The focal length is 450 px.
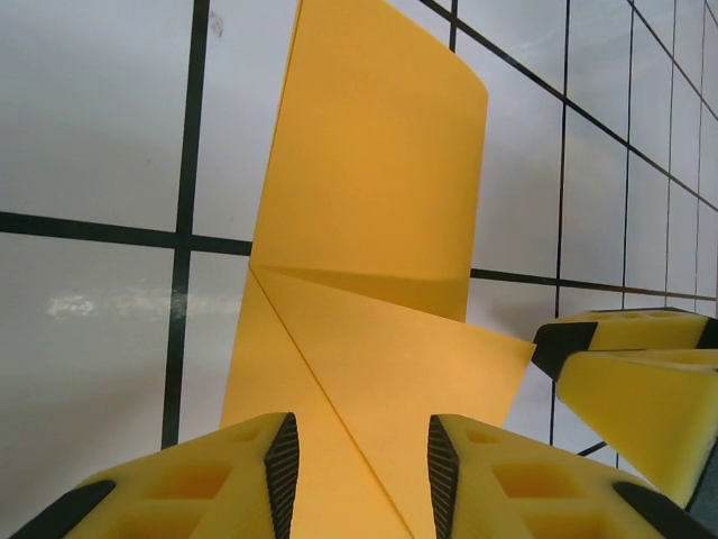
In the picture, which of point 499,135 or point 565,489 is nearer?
point 565,489

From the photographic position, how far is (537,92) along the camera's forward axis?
0.22m

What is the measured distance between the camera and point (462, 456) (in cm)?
7.2

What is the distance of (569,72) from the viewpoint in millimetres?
244

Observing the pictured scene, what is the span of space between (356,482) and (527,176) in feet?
0.52

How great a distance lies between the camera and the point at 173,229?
10.6cm

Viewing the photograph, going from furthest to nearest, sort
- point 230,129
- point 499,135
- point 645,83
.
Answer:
point 645,83 > point 499,135 > point 230,129

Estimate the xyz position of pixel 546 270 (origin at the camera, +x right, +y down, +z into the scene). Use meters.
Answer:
(0.098, -0.001, 0.229)

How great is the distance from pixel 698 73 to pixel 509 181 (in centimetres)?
38.2

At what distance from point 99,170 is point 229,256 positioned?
35 millimetres

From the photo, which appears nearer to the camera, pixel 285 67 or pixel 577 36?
pixel 285 67

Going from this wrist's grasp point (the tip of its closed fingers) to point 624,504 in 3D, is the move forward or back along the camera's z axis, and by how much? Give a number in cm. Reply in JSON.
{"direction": "back", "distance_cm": 3.5}

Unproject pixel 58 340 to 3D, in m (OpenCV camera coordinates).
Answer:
(-0.062, 0.014, 0.091)

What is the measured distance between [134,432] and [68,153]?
63mm

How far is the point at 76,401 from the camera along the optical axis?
3.66 inches

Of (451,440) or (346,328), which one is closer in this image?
(451,440)

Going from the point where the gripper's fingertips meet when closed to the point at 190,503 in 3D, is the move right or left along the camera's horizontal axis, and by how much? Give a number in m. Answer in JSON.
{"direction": "left", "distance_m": 0.024}

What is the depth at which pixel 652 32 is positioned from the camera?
340mm

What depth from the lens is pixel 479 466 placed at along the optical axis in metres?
0.07

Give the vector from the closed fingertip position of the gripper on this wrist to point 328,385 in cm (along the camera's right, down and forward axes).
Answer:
(-1.0, 0.1, 4.3)

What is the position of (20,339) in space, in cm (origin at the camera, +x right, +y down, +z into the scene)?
(-6.6, 1.3, 8.7)

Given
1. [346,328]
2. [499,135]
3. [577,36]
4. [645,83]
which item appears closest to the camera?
[346,328]

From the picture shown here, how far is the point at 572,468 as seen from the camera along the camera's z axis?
0.07 meters

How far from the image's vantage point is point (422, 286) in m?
0.17

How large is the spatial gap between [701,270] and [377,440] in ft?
1.51

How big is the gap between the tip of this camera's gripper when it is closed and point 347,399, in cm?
4.9

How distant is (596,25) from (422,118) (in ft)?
0.61
